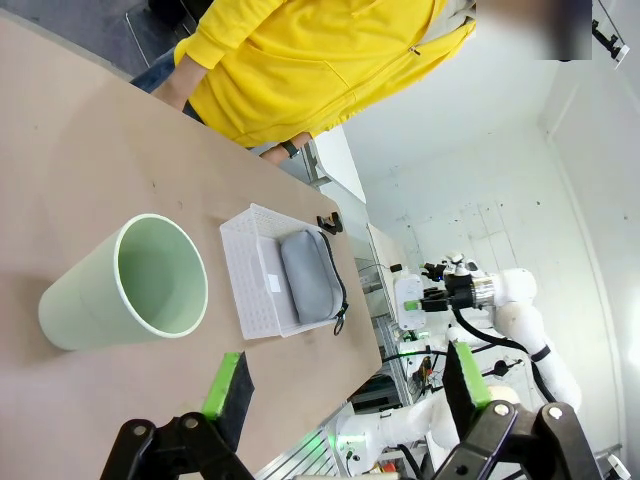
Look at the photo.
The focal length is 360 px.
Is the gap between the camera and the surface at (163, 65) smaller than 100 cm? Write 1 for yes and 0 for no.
1
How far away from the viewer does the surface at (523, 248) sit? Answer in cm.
~318.2 cm.
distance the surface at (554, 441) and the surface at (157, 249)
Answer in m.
~0.282 m.
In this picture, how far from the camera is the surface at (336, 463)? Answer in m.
~0.935 m.
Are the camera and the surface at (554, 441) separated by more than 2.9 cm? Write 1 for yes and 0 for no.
1
